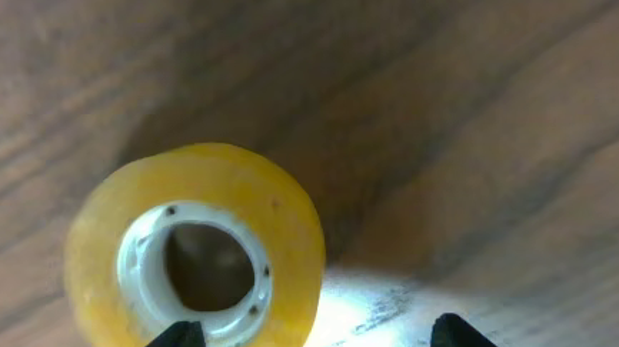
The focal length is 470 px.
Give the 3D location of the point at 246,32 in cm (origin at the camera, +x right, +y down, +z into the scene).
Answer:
(-1.4, -3.2, 10.5)

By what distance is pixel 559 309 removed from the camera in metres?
0.108

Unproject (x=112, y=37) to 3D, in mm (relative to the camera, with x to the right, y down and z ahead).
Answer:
(-45, -31, 108)

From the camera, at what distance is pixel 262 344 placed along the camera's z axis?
0.324 feet

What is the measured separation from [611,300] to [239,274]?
8.9cm

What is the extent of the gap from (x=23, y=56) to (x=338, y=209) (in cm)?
8.3

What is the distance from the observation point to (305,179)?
0.357 feet

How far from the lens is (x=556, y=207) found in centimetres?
10.4

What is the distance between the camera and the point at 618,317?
0.107m

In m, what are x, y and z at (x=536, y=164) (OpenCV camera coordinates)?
(0.051, -0.002, 0.103)

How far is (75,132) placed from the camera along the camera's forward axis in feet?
0.369

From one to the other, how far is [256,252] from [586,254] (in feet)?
0.249

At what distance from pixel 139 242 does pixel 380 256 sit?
2.15 inches

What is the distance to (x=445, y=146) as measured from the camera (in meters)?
0.105

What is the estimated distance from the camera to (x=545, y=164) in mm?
103

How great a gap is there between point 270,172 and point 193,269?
0.113ft

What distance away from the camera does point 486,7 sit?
99 mm

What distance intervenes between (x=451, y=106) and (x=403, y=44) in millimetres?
17
